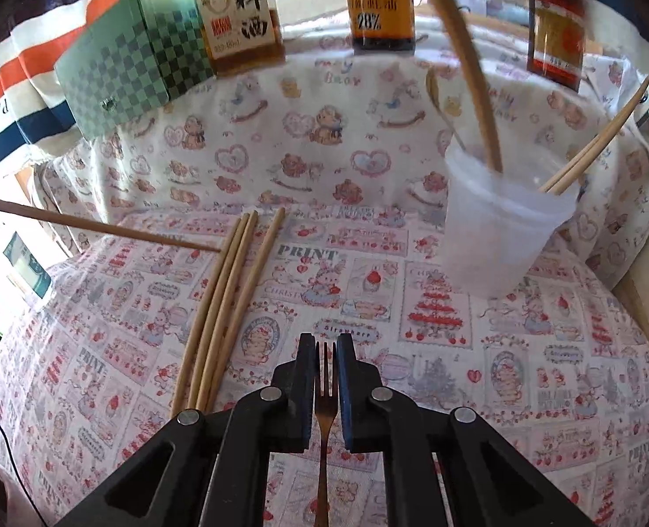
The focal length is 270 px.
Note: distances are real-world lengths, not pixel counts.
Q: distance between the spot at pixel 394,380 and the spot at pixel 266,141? approximately 22.3 cm
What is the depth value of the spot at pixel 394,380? approximately 15.3 cm
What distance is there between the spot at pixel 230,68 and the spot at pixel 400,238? approximately 22.6 cm
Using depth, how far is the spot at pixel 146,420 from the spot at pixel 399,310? approximately 20.7 cm
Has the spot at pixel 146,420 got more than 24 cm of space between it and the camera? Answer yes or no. no
